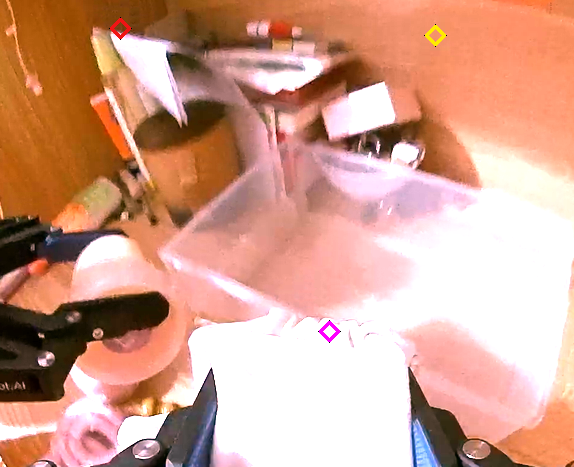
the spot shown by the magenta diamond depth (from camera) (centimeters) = 12
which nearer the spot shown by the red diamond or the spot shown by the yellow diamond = spot shown by the yellow diamond
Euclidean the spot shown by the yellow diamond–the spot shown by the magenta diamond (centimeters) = 31
